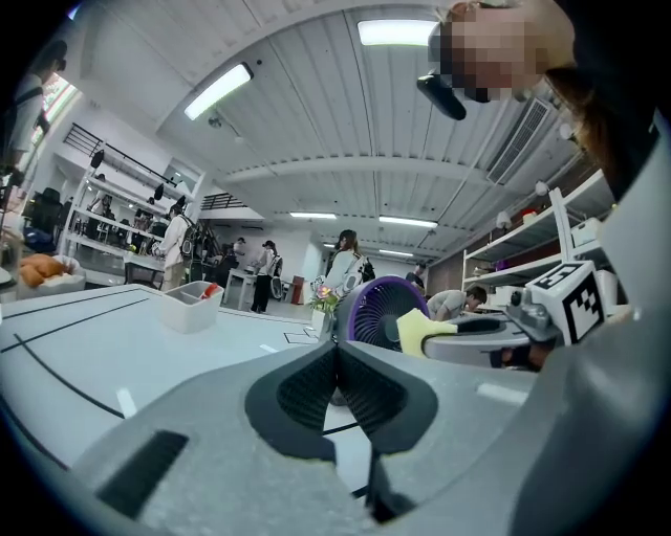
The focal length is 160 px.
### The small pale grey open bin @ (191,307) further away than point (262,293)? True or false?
false

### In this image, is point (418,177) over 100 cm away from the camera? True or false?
true

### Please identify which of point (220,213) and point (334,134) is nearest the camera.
point (334,134)

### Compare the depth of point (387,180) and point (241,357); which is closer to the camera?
point (241,357)

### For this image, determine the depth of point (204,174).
~258 cm

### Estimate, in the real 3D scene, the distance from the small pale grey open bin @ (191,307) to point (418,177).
~308 cm

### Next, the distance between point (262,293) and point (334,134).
~324 cm

